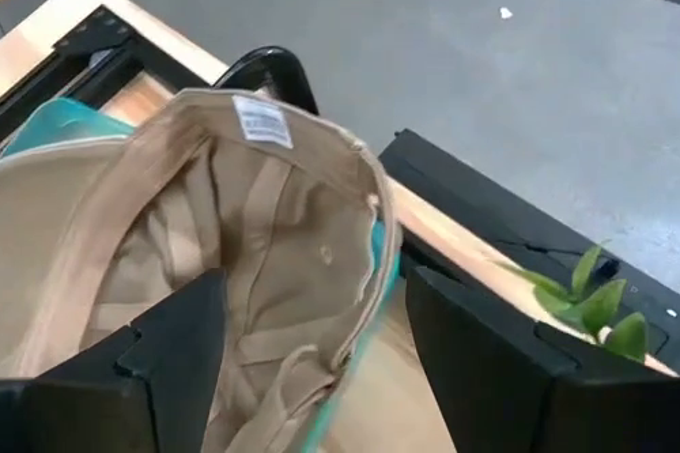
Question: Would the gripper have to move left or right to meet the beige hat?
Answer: Left.

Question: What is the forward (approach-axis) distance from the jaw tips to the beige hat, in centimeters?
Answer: About 12.0 cm.

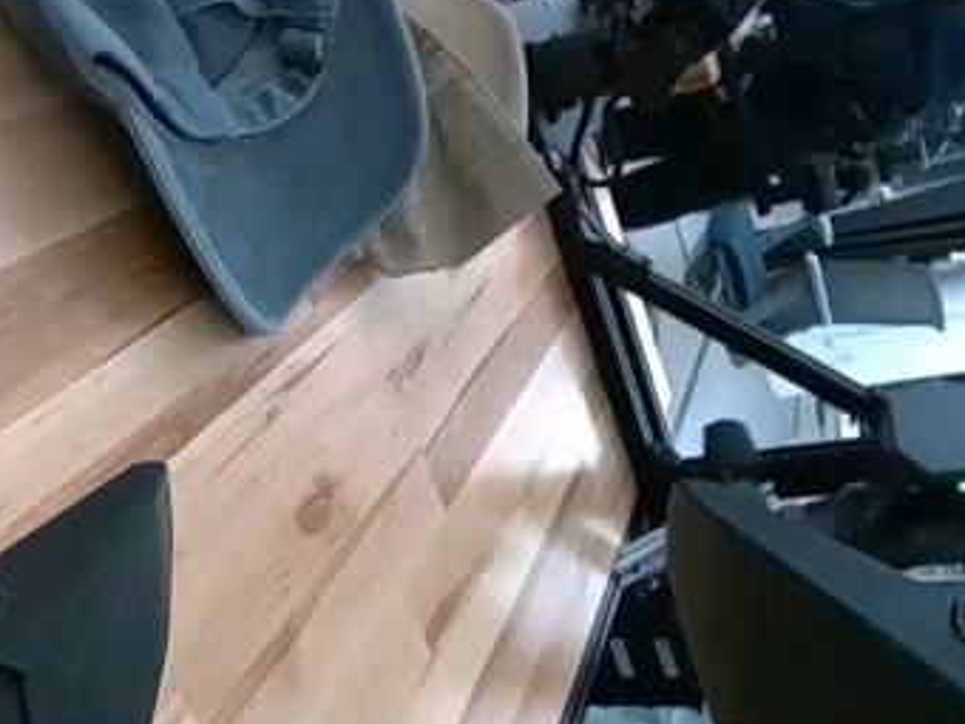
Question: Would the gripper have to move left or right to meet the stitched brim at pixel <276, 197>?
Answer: Left.

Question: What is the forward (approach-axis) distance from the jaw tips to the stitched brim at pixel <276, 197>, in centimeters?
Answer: About 30.9 cm.

